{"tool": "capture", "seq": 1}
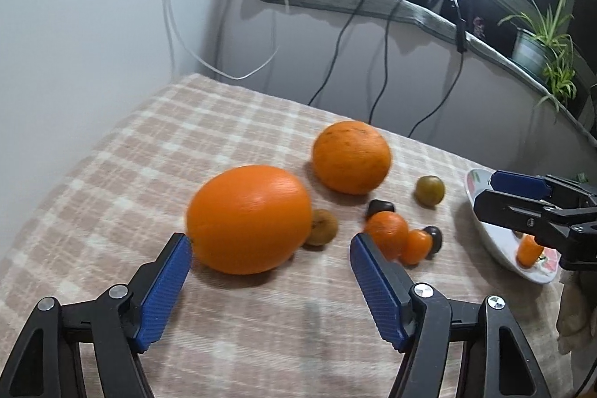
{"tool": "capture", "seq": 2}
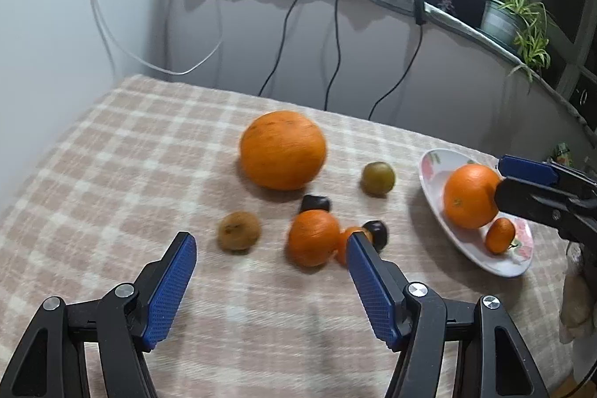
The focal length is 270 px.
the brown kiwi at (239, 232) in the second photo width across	3cm
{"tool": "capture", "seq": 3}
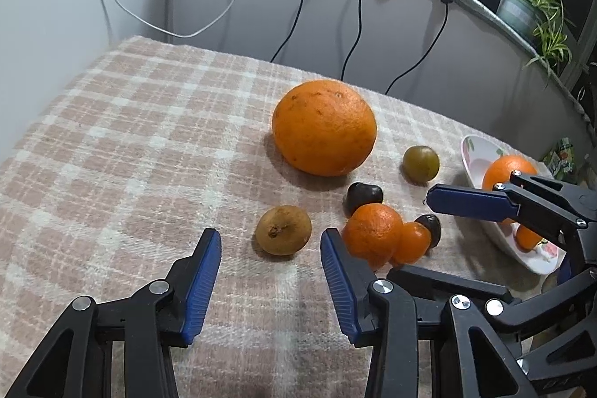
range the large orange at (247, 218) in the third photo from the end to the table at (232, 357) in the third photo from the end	8cm
